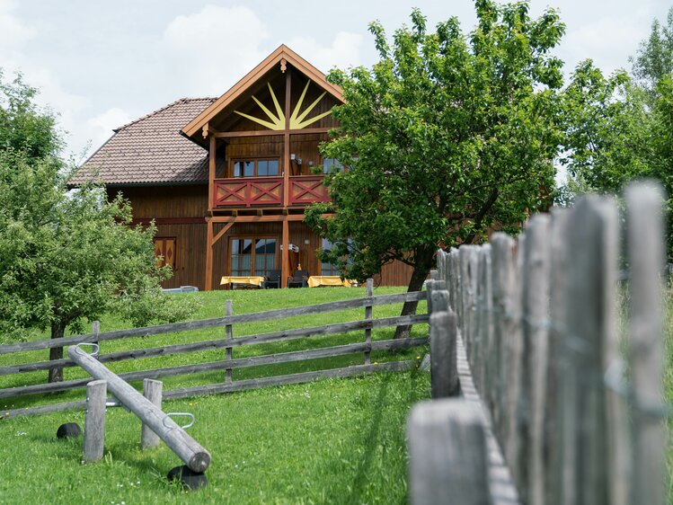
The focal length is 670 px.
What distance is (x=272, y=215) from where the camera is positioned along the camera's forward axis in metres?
24.7

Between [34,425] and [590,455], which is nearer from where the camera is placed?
[590,455]

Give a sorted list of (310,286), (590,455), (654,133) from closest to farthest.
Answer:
(590,455)
(654,133)
(310,286)

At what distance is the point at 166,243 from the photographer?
2783cm

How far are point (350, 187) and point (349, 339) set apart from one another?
338cm

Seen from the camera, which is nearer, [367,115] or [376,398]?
[376,398]

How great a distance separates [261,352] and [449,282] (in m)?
7.63

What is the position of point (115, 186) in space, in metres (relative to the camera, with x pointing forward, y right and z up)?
(27.47, -9.11, 2.72)

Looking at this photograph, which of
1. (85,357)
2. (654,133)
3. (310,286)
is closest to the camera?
(85,357)

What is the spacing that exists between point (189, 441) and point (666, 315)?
5224mm

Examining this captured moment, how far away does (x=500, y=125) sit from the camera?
37.9 ft

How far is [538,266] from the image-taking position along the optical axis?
1467 mm

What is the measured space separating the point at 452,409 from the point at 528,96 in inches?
440

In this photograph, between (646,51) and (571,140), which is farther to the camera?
(646,51)

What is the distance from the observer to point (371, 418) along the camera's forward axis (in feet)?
24.6

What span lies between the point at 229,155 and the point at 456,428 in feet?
86.9

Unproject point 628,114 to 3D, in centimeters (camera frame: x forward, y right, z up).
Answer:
(1352, 592, 280)

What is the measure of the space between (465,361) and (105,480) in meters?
4.29

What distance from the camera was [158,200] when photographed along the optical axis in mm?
28078

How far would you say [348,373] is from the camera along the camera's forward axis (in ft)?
36.6

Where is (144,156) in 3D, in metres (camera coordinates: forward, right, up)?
(28.55, -8.23, 4.10)

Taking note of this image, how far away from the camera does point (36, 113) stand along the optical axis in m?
30.5

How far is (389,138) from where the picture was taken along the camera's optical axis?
11984 millimetres
